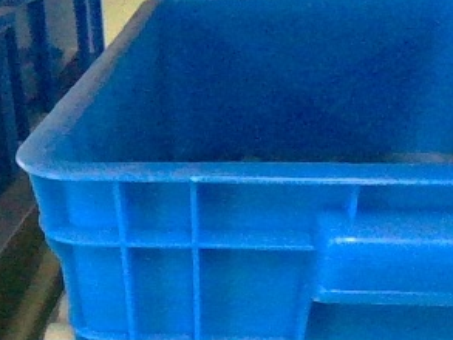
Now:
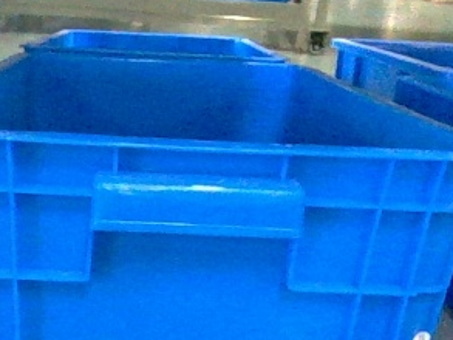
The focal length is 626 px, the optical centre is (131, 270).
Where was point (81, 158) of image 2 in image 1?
[298, 199]
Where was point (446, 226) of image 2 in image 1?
out of view
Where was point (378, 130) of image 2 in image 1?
out of view
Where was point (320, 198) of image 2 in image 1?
out of view
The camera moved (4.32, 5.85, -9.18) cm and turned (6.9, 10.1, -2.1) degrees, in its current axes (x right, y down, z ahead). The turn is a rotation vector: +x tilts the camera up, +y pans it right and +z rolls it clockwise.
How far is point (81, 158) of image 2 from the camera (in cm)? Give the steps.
Same point in image 1: (298, 199)
Lens distortion: small
Without the rotation = (298, 199) rotated by (-6.9, -10.1, 2.1) degrees = (184, 280)
Parallax in y = 280 - 158 = 122 px
Pixels from centre = 280 - 270 = 10 px
Depth = (focal length * move down - pixels from centre * move ahead) / parallax = (626 * 5.85 - 10 * (-9.18)) / 122 = (3662.1 - (-91.8)) / 122 = 3753.9 / 122 = 30.8 cm
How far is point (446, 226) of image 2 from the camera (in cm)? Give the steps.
Same point in image 1: out of view, so can't triangulate
Estimated depth ≈ 32.7 cm
